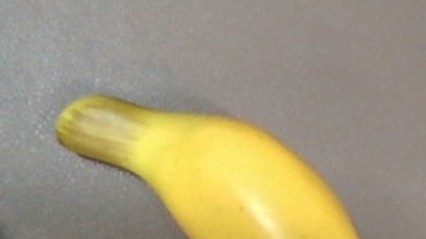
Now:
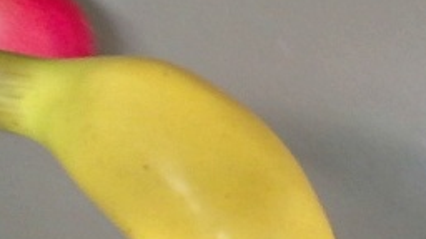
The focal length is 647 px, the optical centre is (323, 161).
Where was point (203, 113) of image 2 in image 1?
moved
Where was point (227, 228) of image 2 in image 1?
moved
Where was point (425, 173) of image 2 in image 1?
out of view
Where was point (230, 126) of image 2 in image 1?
moved
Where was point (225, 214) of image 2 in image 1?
moved
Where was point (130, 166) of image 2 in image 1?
moved
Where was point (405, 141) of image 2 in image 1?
out of view
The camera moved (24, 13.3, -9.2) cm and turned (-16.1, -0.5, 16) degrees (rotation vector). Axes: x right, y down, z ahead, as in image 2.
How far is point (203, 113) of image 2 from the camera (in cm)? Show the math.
In image 1: it moved, so can't triangulate
Estimated depth ≈ 12.6 cm
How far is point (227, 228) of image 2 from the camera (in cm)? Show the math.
In image 1: it moved, so can't triangulate
Estimated depth ≈ 11.9 cm
